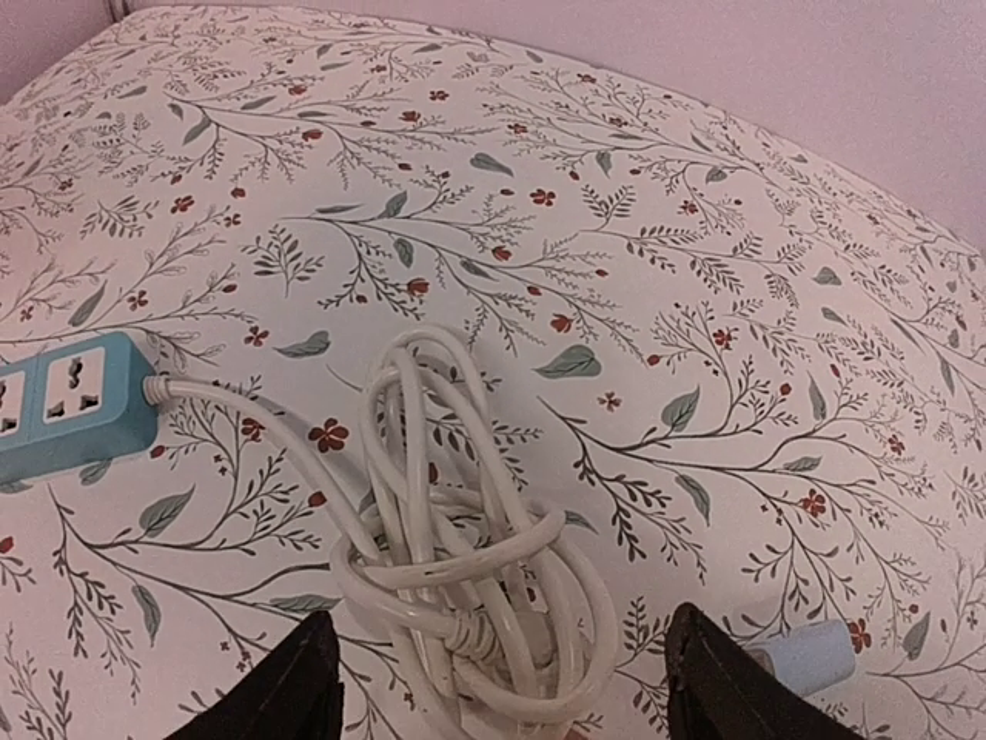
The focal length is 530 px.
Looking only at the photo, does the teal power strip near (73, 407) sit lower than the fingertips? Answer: No.
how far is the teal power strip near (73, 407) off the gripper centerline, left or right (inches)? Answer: From here, 7.3 inches left.
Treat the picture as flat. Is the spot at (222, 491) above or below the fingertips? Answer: The spot at (222, 491) appears above the fingertips in the picture.
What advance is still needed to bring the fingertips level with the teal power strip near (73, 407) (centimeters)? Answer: 9.4 centimeters along the approach axis.
